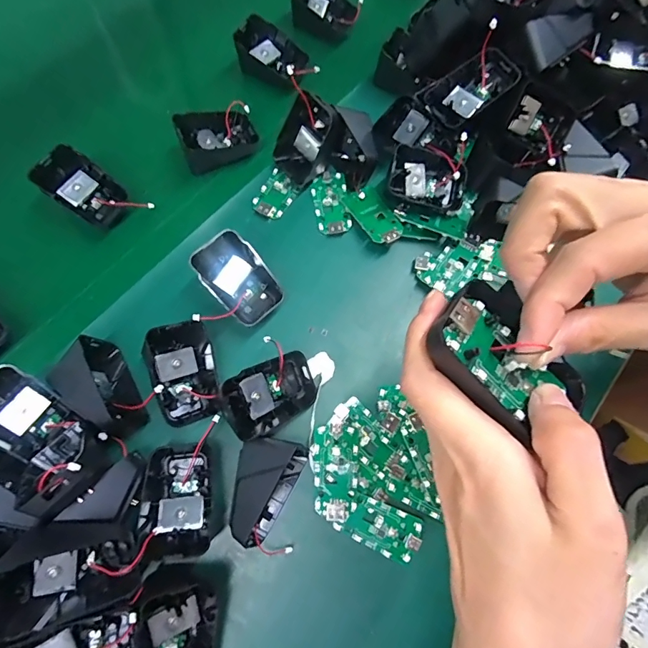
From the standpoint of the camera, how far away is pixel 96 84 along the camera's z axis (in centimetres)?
82.0

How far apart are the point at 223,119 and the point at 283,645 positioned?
0.422 metres

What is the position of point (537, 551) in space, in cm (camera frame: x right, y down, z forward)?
(7.0, 7.4, 13.8)

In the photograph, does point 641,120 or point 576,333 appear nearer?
point 576,333

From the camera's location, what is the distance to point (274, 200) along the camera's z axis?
377 mm

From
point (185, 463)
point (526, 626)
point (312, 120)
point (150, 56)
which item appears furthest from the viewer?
point (150, 56)

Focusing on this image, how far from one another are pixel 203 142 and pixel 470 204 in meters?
0.247

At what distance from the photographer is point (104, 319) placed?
321 mm

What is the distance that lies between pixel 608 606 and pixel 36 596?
0.269 meters

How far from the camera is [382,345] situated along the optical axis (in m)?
0.341

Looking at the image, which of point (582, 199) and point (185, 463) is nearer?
point (582, 199)

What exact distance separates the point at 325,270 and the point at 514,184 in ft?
0.563

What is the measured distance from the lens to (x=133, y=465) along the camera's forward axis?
0.269m

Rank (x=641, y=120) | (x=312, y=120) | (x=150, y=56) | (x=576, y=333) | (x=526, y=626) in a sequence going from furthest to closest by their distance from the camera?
(x=150, y=56)
(x=641, y=120)
(x=312, y=120)
(x=576, y=333)
(x=526, y=626)

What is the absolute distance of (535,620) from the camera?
138 millimetres

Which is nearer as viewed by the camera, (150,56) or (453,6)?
(453,6)

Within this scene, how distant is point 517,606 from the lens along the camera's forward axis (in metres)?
0.141

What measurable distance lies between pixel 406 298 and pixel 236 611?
25.9cm

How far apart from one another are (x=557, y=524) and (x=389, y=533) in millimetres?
177

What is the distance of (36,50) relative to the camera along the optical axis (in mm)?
743

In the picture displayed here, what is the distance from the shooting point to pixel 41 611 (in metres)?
0.229

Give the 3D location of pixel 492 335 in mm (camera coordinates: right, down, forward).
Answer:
(69, 5, 174)

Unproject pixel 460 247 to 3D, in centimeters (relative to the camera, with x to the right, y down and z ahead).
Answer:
(11.7, -6.5, 36.3)
